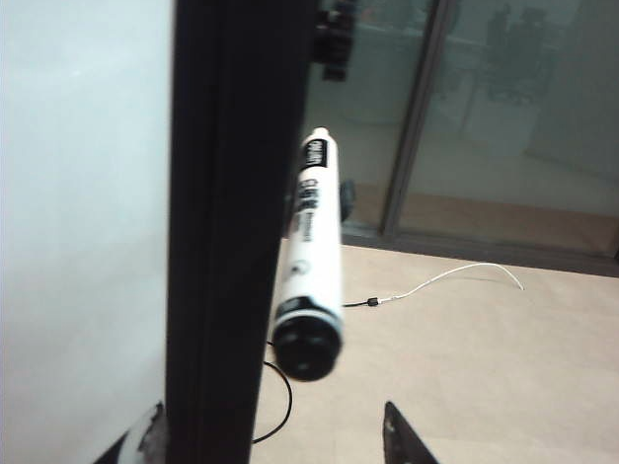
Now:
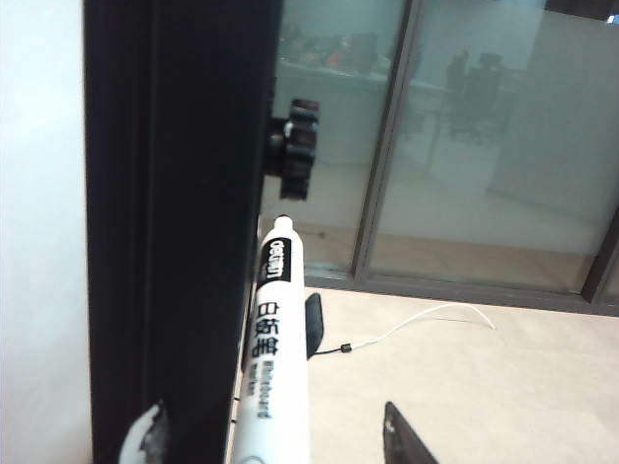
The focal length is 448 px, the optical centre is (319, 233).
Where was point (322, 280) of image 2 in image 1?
[351, 238]
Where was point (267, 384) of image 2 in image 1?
[309, 224]
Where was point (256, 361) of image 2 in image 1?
[299, 213]
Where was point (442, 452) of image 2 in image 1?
[464, 400]
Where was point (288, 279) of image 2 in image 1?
[325, 166]
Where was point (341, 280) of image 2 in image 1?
[369, 238]
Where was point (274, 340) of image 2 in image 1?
[314, 201]
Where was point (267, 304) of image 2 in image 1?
[307, 180]
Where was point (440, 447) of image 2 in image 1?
[462, 396]
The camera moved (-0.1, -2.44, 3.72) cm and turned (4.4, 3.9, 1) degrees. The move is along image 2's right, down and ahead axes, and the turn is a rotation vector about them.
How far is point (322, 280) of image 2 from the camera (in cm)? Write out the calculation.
In image 1: (351, 238)
Lens distortion: small
Corrected for the turn = (351, 238) rotated by (-4.4, -3.9, -1) degrees = (321, 272)
Shift in y = 272 - 280 = -8 px, too small to triangulate
Depth by eye ≈ 155.1 cm
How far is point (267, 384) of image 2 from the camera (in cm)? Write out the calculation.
In image 1: (309, 224)
Lens distortion: small
Corrected for the turn = (309, 224) rotated by (-4.4, -3.9, -1) degrees = (278, 259)
Shift in y = 259 - 384 = -125 px
Pixels from centre = 259 - 233 = 26 px
Depth = (focal length × move down - pixels from centre × move ahead) / shift = (448 × (-2.44) - 26 × 3.72) / (-125) = (-1093.12 - 96.72) / (-125) = -1189.84 / (-125) = 9.5 cm
